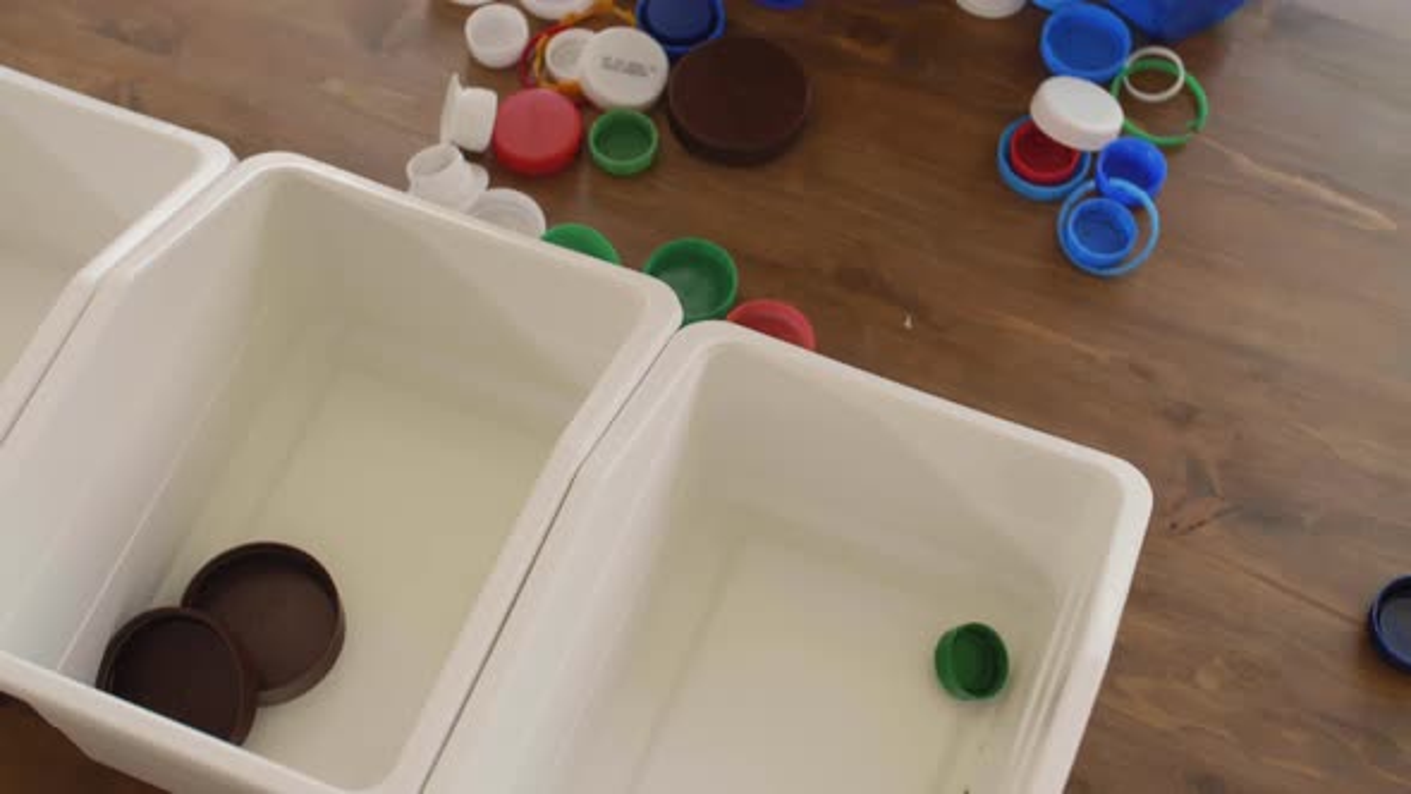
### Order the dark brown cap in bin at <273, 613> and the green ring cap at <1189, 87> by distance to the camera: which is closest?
dark brown cap in bin

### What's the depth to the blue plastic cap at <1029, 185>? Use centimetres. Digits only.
90.4

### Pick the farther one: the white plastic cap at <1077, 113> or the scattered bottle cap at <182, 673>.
white plastic cap

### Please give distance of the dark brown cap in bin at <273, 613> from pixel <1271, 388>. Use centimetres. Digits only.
42.6

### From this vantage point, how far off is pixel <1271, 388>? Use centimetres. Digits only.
87.3

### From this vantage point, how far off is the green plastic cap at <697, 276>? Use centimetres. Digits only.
87.6

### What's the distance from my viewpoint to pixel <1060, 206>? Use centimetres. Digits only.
90.9

